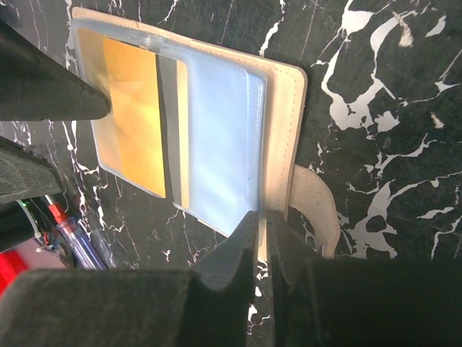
[request] Need to know: does aligning with the blue-and-red screwdriver at column 79, row 242 require a leftward move of the jaws?
[reply] yes
[request] Find the left/right offset of the gold credit card at column 133, row 116 relative to the tips of the gripper. Reply in plain English.
[reply] Something like 7.0 cm to the left.
[request] Find the distance between the gold credit card at column 133, row 116 and the camera. Reply in plain English.
[reply] It's roughly 18.5 cm from the lens.
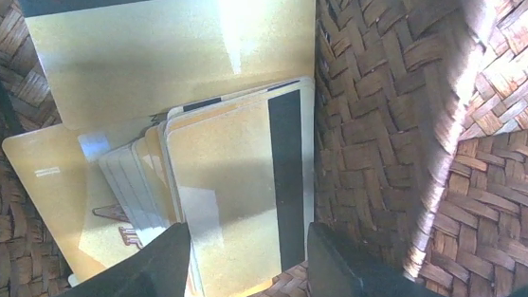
[request] Need to know: does aligning with the brown woven basket at column 382, row 89 require a leftward move of the jaws?
[reply] no
[request] Find the distance between the credit cards at column 230, row 194 and the camera. Reply in plain English.
[reply] It's roughly 14.9 cm from the lens.
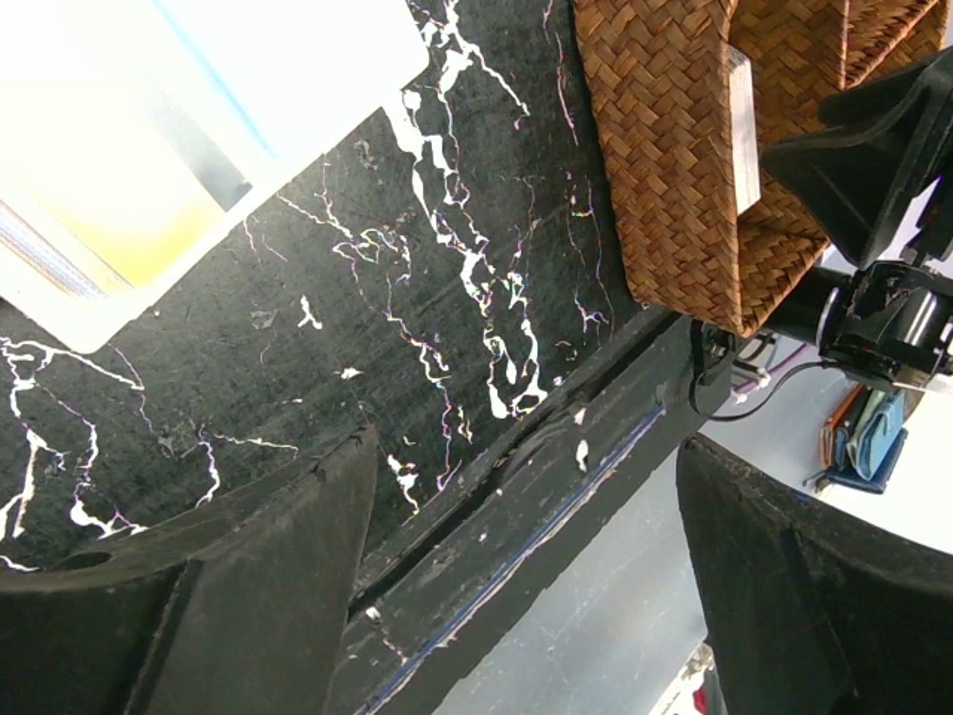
[request] Need to know: does aligning with the pale flat rectangle at column 137, row 134 require a leftward move of the jaws?
[reply] yes
[request] Find the distance between the pale flat rectangle at column 137, row 134 and the camera. Reply in plain English.
[reply] It's roughly 18.3 cm from the lens.
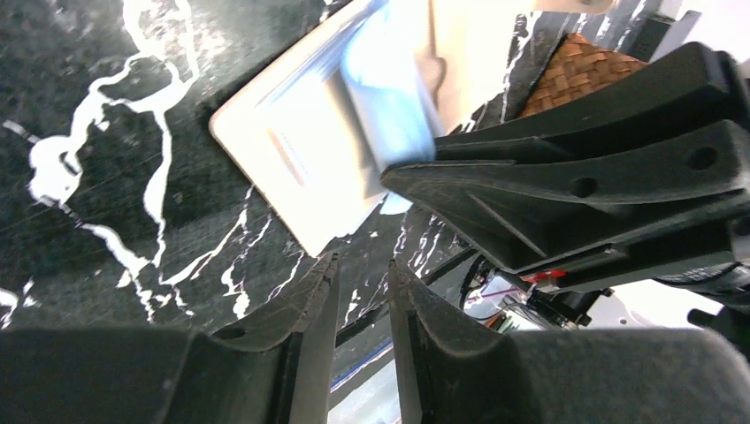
[request] Need to know: does aligning with the card holder at column 293, row 159 require a leftward move of the jaws?
[reply] yes
[request] Find the distance between the card holder at column 293, row 159 and the camera. Reply in plain English.
[reply] It's roughly 16.0 cm from the lens.
